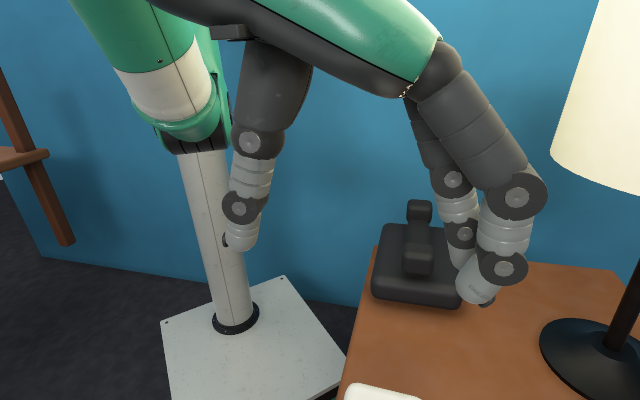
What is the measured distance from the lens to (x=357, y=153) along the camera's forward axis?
3.982ft

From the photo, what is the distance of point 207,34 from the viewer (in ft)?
1.49

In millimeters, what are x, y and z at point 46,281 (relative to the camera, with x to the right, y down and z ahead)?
(-1520, 453, 1839)

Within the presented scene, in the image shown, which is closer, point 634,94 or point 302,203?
point 634,94

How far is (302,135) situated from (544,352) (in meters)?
0.96

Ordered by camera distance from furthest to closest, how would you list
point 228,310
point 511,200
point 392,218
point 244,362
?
1. point 392,218
2. point 228,310
3. point 244,362
4. point 511,200

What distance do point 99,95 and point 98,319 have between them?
1024mm

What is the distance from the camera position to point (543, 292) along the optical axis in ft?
2.26

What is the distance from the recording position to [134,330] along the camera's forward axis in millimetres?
1483

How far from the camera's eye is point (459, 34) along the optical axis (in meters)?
0.97

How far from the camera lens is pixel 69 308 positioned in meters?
1.63

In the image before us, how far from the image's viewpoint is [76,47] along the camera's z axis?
1348mm

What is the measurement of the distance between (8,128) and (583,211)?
2042 millimetres

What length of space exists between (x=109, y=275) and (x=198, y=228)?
131.7cm

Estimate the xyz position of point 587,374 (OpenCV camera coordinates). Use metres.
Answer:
(0.409, 0.267, 0.506)

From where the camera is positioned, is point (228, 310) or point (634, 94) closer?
point (634, 94)

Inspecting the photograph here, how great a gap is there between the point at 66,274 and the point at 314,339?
1674 millimetres

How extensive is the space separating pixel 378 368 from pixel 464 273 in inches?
17.96

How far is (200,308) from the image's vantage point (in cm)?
116.4

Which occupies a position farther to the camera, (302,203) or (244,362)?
(302,203)

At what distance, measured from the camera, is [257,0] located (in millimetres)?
119

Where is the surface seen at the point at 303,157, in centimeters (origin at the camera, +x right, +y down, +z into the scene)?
(-6.4, -16.4, 128.1)

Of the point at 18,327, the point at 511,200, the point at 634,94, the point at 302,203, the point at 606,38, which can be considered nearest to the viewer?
the point at 511,200
